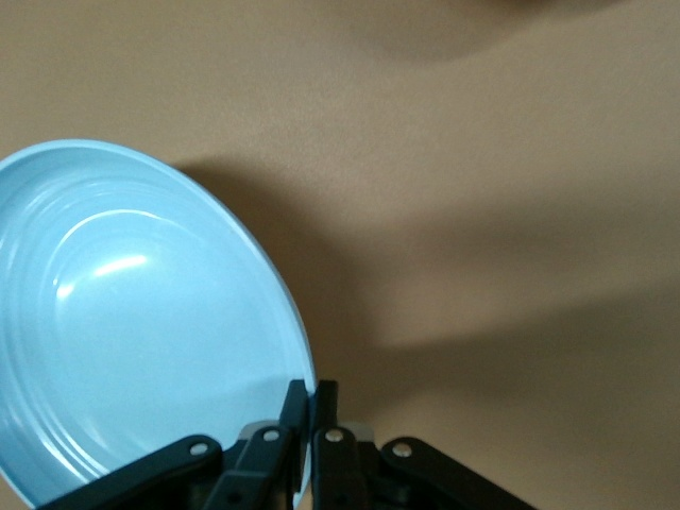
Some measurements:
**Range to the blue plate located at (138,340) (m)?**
about 0.187 m

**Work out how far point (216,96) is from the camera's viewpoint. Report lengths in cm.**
about 20.7 cm

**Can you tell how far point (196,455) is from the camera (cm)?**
about 10.7 cm

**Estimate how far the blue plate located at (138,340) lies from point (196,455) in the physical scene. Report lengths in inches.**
about 3.9 in

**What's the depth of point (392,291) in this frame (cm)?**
about 20.6 cm

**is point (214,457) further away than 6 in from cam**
no

